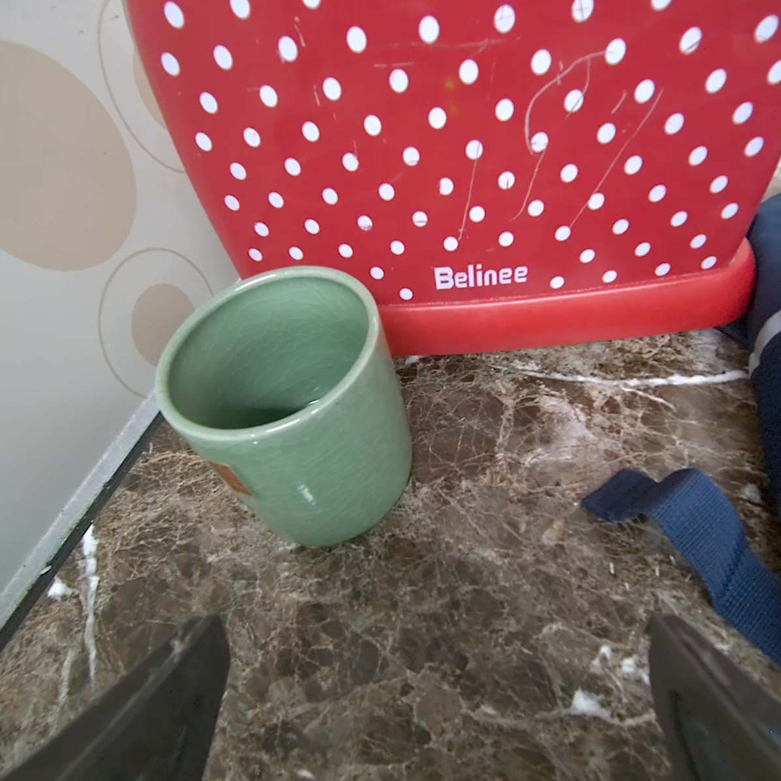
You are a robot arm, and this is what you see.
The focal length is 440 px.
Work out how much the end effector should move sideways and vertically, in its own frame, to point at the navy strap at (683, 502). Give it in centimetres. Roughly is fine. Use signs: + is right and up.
(+9, -2)
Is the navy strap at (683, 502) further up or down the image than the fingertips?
up
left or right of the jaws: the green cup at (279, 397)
left
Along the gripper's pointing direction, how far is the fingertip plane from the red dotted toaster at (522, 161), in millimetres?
124
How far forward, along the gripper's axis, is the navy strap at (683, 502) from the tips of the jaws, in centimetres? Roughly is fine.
6
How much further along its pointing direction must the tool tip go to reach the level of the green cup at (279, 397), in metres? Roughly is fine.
0.13
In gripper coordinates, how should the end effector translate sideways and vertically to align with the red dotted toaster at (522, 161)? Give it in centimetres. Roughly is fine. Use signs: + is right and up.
(+3, +9)
